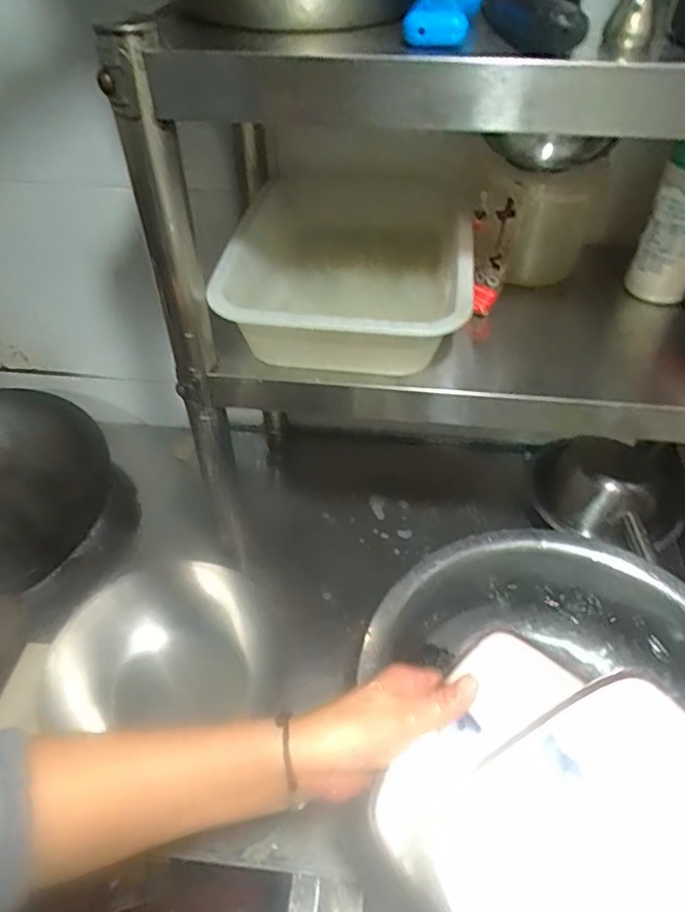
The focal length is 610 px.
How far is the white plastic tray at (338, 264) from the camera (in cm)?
57.8
